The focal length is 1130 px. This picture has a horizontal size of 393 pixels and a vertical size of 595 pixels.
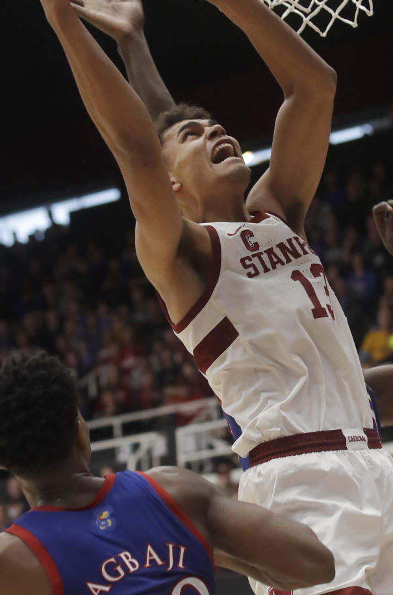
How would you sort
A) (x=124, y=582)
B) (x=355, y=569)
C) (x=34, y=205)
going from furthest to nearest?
(x=34, y=205)
(x=355, y=569)
(x=124, y=582)

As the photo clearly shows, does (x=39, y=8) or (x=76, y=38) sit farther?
(x=39, y=8)

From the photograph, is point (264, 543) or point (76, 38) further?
point (76, 38)

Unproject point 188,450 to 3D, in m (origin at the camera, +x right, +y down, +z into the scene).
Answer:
(-0.07, 1.33, 9.83)

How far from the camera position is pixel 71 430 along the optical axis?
7.33 ft

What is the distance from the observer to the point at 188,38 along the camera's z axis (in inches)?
493

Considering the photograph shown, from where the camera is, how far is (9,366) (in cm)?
226

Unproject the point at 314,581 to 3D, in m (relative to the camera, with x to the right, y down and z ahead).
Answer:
(0.23, 0.55, 2.21)

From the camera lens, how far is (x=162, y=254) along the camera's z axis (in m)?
2.83

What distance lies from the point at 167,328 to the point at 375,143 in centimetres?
341

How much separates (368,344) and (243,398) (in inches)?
311

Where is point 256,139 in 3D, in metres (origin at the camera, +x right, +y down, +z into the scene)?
(0.76, -2.01, 14.24)

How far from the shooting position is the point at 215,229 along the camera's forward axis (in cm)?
298

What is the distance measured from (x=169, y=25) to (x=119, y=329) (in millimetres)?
3678

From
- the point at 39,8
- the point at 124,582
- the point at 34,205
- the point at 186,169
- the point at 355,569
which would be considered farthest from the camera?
the point at 34,205

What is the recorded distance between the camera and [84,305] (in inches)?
571

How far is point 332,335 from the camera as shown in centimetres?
286

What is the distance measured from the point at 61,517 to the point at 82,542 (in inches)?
2.6

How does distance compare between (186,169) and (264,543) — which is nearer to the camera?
(264,543)

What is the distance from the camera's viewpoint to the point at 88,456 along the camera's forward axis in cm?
234

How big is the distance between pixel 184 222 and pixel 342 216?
407 inches

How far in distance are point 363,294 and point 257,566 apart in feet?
31.7

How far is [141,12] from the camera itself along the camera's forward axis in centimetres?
340
